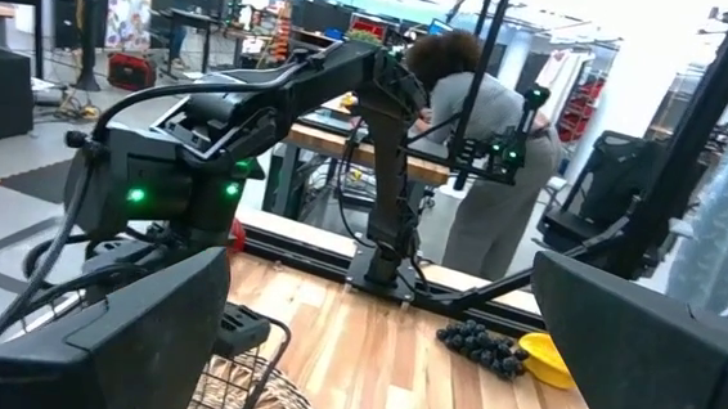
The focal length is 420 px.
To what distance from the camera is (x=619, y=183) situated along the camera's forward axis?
2418mm

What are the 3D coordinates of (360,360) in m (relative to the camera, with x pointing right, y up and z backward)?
(-0.005, -0.226, -0.605)

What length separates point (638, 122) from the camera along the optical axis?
4.541 meters

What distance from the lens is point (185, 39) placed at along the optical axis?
16.492ft

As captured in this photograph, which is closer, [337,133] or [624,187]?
[337,133]

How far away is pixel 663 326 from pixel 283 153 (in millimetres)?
2112

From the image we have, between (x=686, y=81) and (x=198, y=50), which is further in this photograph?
(x=198, y=50)

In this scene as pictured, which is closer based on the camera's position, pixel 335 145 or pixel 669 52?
pixel 335 145

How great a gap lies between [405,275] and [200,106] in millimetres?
542

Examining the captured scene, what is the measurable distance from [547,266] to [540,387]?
651 millimetres

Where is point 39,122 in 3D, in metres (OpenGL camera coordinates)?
(-2.698, 0.678, -3.332)

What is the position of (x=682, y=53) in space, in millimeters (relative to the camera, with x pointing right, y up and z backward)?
(3271, 1556, -4301)

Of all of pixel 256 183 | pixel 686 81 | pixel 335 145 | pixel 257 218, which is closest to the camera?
pixel 257 218

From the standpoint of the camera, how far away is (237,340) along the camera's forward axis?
0.351 meters

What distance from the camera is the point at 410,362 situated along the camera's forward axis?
2.065 ft

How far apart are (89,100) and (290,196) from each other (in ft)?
9.925

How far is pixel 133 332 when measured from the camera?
6.5 centimetres

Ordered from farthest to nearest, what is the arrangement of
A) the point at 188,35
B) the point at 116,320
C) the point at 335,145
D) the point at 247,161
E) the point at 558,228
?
the point at 188,35
the point at 558,228
the point at 335,145
the point at 247,161
the point at 116,320

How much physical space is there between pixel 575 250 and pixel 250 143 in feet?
1.926

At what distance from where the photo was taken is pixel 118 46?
15.803ft

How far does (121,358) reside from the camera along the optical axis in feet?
0.205

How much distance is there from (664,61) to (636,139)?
2748 millimetres

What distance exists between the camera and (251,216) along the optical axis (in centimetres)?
89.5
